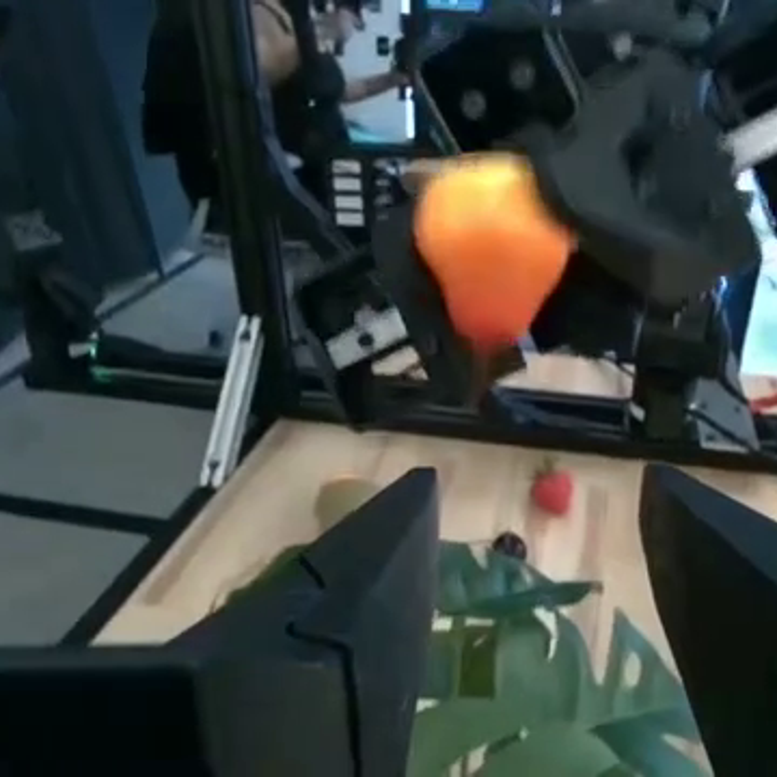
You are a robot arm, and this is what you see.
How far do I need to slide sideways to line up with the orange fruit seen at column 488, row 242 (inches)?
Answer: 0.4 in left
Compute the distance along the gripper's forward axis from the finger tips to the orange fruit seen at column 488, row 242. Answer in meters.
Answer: approximately 0.040 m
